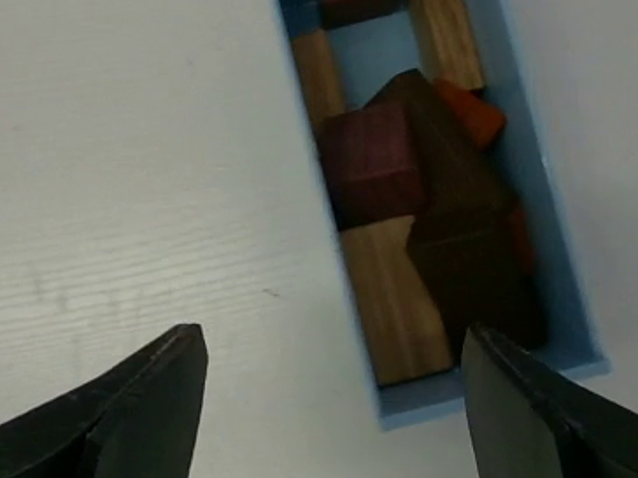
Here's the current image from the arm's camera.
distance camera the surface at 358,436
I need it in mm. A rough figure will do.
=> 285 mm
distance camera the surface at 481,49
I need it in mm. A rough figure will do.
=> 255 mm
distance camera the surface at 628,100
I need it in mm. A rough figure will do.
=> 291 mm
